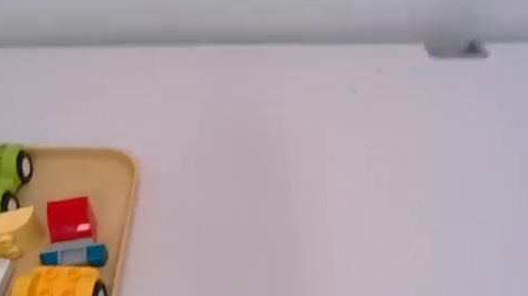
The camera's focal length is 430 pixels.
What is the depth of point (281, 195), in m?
0.373
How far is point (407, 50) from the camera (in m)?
0.502
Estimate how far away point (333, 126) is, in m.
0.424
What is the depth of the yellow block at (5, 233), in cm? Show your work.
True size ≈ 3.7 cm
Edges: (0, 213), (12, 258)
Size in the image = sqrt((12 - 0)^2 + (258 - 213)^2) = 47 px
Depth = focal length * true size / size in the image = 430 * 3.7 / 47 = 33.9 cm
